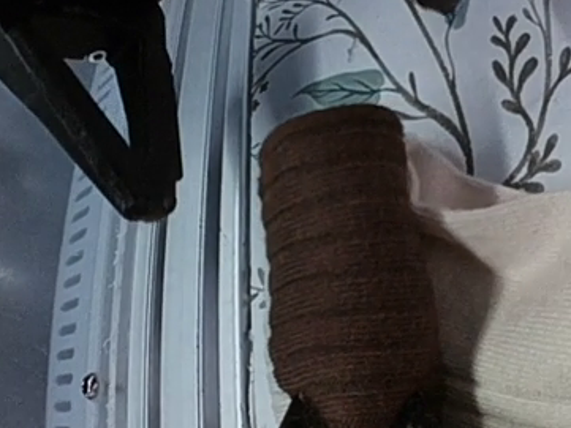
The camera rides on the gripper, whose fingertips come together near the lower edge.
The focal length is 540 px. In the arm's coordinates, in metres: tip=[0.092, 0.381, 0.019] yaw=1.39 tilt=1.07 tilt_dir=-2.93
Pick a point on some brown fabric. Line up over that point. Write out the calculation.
Brown fabric: pixel (353, 307)
Going straight down, the gripper lands at: (360, 414)
Gap right in the image: about 0.010 m
Gap up in the image: about 0.018 m
Image right, in the arm's axes = (cos(yaw), sin(yaw)) = (cos(1.39), sin(1.39)) = (0.180, 0.984)
Image up, in the arm's axes = (-sin(yaw), cos(yaw)) = (-0.984, 0.180)
Move = gap right * image right + gap up * image up = 0.010 * (0.180, 0.984) + 0.018 * (-0.984, 0.180) = (-0.016, 0.013) m
Target = tip + move = (0.092, 0.381) + (-0.016, 0.013) = (0.076, 0.394) m
Distance to move = sqrt((-0.016)^2 + 0.013^2) = 0.021 m
Lined up before moving (within 0.02 m)? 0.021 >= 0.02, so no
